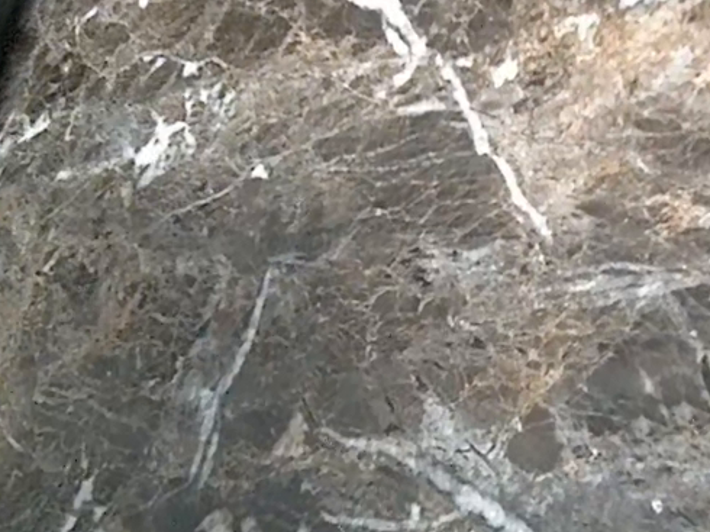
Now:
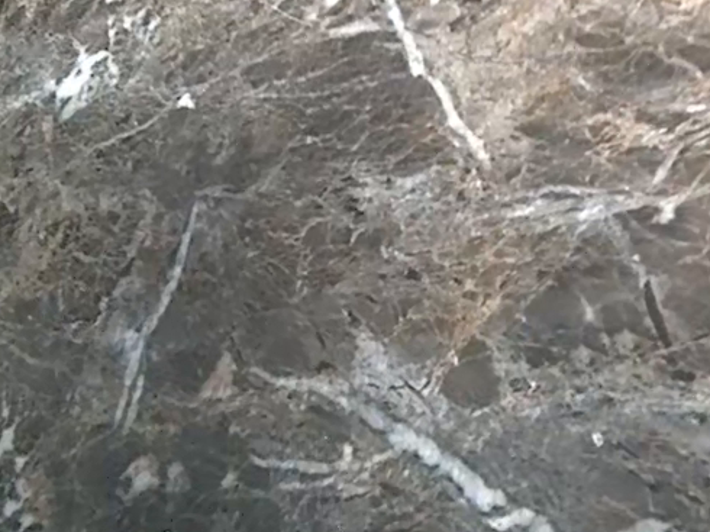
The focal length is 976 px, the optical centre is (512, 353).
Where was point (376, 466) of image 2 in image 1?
[442, 526]
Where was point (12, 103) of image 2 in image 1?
[92, 169]
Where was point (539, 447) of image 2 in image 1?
[601, 512]
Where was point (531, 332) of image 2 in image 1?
[592, 402]
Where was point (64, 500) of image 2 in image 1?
out of view
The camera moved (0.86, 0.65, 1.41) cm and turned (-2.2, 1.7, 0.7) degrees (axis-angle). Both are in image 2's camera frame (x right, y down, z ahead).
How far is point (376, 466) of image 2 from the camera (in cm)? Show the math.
In image 1: (442, 526)
Lens distortion: small, but non-square pixels can throw off triangulation
Estimated depth ≈ 24.7 cm
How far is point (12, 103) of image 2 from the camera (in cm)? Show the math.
In image 1: (92, 169)
Lens distortion: small, but non-square pixels can throw off triangulation
Estimated depth ≈ 37.9 cm
